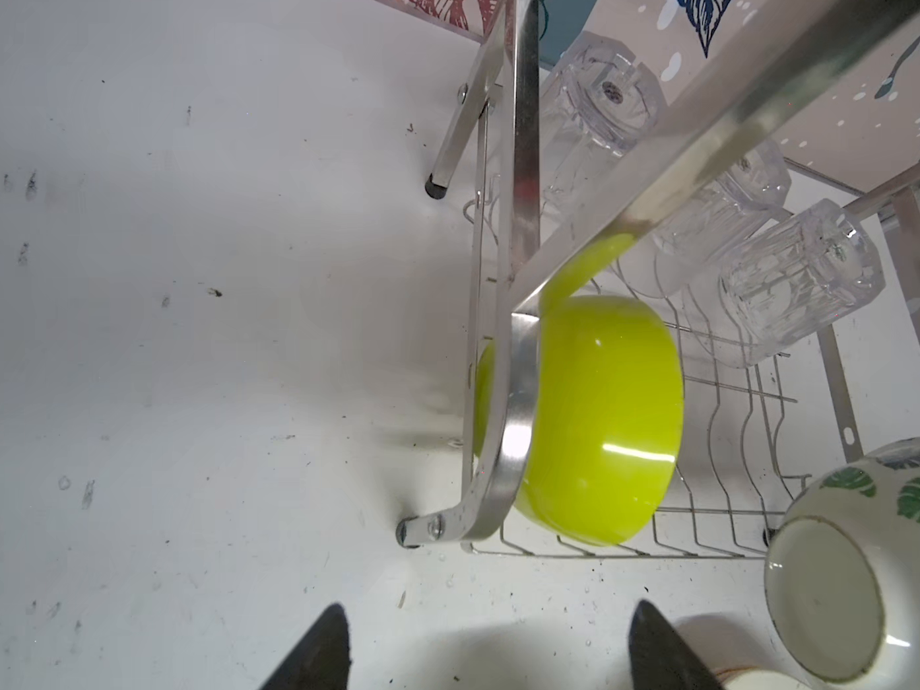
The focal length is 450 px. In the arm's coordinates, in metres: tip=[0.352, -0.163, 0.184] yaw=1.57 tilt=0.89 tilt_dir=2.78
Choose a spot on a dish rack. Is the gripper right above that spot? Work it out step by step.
Dish rack: at (826, 20)
Spot straight below the gripper: (353, 574)
Error right in the image ~ 0.019 m
Error up in the image ~ 0.080 m
Image right, in the arm's axes = (cos(yaw), sin(yaw)) = (cos(1.57), sin(1.57)) = (0.001, 1.000)
Image up, in the arm's axes = (-sin(yaw), cos(yaw)) = (-1.000, 0.001)
Move = error right * image right + error up * image up = 0.019 * (0.001, 1.000) + 0.080 * (-1.000, 0.001) = (-0.080, 0.019) m
New position = tip + move = (0.352, -0.163) + (-0.080, 0.019) = (0.272, -0.144) m
Distance to move = sqrt((-0.080)**2 + 0.019**2) = 0.082 m
Lined up (within 0.02 m)? 0.082 >= 0.02, so no
